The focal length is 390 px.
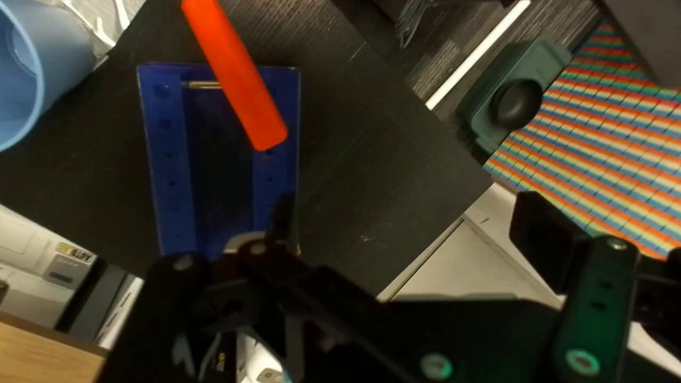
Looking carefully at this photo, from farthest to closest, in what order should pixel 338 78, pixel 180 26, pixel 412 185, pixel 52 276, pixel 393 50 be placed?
pixel 393 50 → pixel 52 276 → pixel 412 185 → pixel 338 78 → pixel 180 26

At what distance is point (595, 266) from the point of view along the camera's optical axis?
0.318 feet

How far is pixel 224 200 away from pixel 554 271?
0.921 feet

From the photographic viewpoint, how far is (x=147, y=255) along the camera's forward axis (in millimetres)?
372

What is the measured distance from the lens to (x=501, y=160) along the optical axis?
1.34 m

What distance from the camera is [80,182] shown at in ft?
1.09

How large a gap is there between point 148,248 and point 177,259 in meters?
0.30

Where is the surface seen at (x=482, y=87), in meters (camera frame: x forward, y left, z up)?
(1.294, -0.460, 0.332)

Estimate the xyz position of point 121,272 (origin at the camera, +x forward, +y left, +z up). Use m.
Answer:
(1.123, 0.643, -0.247)

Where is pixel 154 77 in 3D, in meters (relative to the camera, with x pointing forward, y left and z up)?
(0.248, 0.121, 0.070)

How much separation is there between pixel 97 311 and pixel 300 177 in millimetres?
929

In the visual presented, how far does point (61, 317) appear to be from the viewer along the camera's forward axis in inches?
39.72

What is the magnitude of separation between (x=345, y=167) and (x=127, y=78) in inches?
7.73

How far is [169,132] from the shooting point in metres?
0.26

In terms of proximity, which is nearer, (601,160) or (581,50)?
(601,160)

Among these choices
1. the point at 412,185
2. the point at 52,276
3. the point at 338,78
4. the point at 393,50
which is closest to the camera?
the point at 338,78

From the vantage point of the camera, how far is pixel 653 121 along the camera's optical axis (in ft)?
3.27

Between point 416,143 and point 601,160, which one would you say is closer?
point 416,143

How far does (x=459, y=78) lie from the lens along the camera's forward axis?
1.33 metres

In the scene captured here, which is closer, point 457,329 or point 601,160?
point 457,329

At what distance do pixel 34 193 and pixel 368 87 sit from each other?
30.1 cm

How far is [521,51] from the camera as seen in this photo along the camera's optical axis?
125.8cm

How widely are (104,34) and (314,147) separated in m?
0.18
